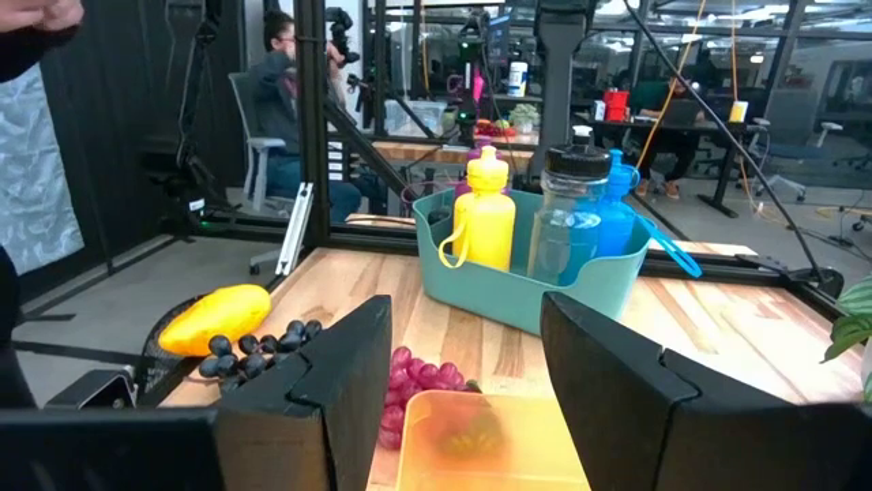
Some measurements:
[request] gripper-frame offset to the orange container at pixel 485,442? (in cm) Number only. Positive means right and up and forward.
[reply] 2.7, -19.2, 15.2
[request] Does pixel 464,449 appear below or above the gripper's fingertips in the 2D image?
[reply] below
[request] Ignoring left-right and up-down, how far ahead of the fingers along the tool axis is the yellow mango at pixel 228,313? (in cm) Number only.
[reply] 30.1
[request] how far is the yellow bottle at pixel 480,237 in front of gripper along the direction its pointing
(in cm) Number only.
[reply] 37.6
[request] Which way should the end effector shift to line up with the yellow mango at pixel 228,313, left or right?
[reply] left
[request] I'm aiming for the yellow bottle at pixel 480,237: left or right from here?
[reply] right
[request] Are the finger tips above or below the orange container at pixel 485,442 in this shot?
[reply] above
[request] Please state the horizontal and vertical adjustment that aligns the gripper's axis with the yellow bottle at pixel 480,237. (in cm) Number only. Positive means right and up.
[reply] 4.1, -11.7
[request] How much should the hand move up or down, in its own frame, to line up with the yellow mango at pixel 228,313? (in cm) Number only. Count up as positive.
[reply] -17.1
